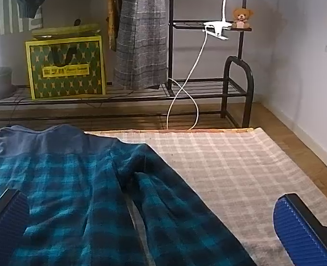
Please compute the straight-line distance between the teal-and-black plaid fleece jacket at column 70, row 233 and the yellow-green box at column 66, row 69. Tell me briefly.

87.4 centimetres or so.

Less than 60 centimetres between the lens and the small teddy bear at column 240, row 17? Answer yes or no.

No

Is the teal-and-black plaid fleece jacket at column 70, row 233 farther from the camera than the spot at pixel column 235, row 162? Answer yes or no.

No

What's nearer the camera in this picture, the yellow-green box at column 66, row 69 or the beige checked cloth at column 243, row 171? Answer in a sentence.

The beige checked cloth is the nearer one.

